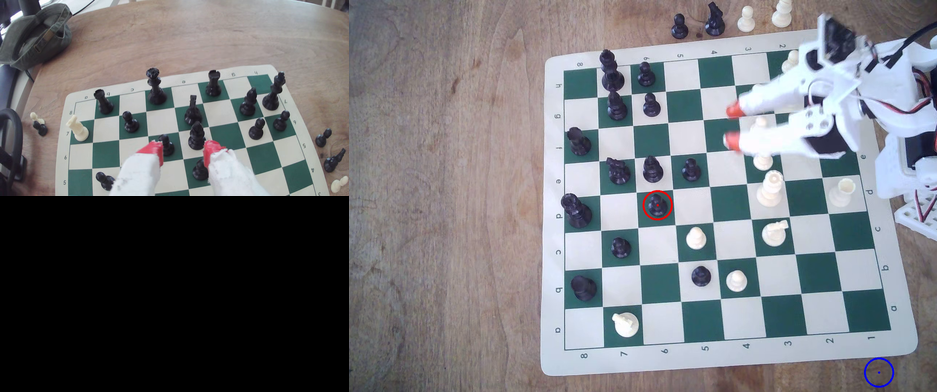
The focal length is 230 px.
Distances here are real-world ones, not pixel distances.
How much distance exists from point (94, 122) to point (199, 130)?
14.6 cm

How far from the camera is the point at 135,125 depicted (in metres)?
0.270

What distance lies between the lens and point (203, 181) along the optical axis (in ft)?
0.753

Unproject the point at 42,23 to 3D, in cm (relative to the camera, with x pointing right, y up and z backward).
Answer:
(-41.6, 23.6, -49.0)

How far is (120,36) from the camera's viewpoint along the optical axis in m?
0.402

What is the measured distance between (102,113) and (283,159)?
0.795 ft

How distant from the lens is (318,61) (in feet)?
1.119

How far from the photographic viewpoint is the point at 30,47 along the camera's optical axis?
0.352 metres

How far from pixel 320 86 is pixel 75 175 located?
386mm

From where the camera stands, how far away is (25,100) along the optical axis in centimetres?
33.9

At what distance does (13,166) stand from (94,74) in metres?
0.214

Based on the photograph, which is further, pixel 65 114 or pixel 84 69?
pixel 84 69

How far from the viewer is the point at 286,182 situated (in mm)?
219

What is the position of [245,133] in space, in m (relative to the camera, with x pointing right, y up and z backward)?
(0.076, -0.038, -0.263)

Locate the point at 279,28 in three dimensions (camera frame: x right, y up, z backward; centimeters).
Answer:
(19.9, 15.5, -40.3)

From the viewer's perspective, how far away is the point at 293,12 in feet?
1.490

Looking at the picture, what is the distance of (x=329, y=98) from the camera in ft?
0.944

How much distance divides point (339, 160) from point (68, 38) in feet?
1.748

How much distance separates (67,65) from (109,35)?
104 mm

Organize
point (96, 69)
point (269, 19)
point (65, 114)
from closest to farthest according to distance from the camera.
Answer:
point (65, 114) < point (96, 69) < point (269, 19)

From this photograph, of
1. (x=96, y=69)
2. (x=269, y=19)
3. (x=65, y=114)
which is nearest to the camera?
(x=65, y=114)

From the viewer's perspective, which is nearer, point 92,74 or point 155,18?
point 92,74

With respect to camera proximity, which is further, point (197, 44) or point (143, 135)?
point (197, 44)
